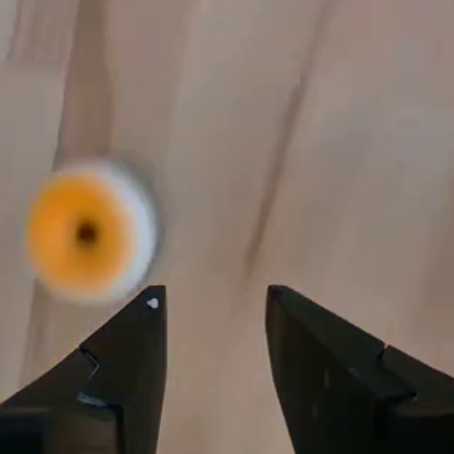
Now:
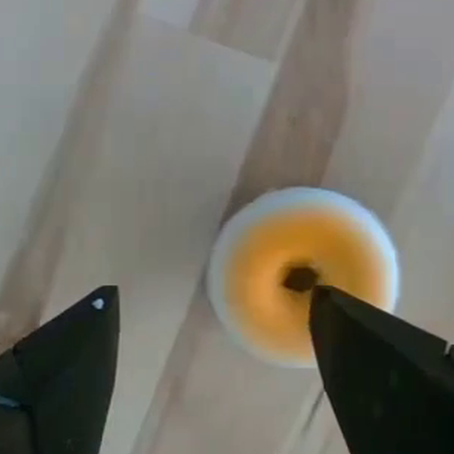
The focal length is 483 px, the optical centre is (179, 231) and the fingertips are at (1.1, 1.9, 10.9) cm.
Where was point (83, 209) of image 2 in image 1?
out of view
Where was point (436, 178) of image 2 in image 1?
[185, 136]
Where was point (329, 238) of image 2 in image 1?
[89, 202]
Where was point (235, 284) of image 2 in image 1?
[35, 242]
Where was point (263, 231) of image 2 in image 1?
[47, 201]
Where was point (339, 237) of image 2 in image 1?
[95, 200]
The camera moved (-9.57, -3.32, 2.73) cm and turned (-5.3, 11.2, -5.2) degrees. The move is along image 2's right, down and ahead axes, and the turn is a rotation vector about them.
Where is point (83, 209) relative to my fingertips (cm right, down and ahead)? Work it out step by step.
In image 1: out of view, so can't triangulate
Estimated depth ≈ 15.0 cm
Right of the camera = (x - centre x) × depth / focal length = (83 - 179) × 15.0 / 483 = -3.0 cm
Down from the camera = (y - centre y) × depth / focal length = (209 - 231) × 15.0 / 483 = -0.7 cm
From the fingertips = (right, down, depth) - fingertips = (-3.0, -0.7, 15.0) - (1.1, 1.9, 10.9) = (-4.1, -2.6, 4.1) cm
Would closing now pinch that exact spot? no
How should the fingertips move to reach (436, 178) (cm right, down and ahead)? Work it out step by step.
In image 1: (185, 136)
Lens distortion: small
Corrected for the turn = (185, 136) rotated by (5.3, -11.2, 5.2) degrees = (100, 83)
Disparity in x = 100 - 436 = -336 px
Pixels from centre = 100 - 179 = -79 px
Depth = (focal length × move right - pixels from centre × move ahead) / disparity = (483 × (-9.57) - (-79) × 2.73) / (-336) = (-4622.31 - (-215.67)) / (-336) = -4406.64 / (-336) = 13.1 cm
Right of the camera = (x - centre x) × depth / focal length = (436 - 179) × 13.1 / 483 = 7.0 cm
Down from the camera = (y - centre y) × depth / focal length = (178 - 231) × 13.1 / 483 = -1.4 cm
From the fingertips = (right, down, depth) - fingertips = (7.0, -1.4, 13.1) - (1.1, 1.9, 10.9) = (5.9, -3.3, 2.2) cm
Would closing now pinch that exact spot? no
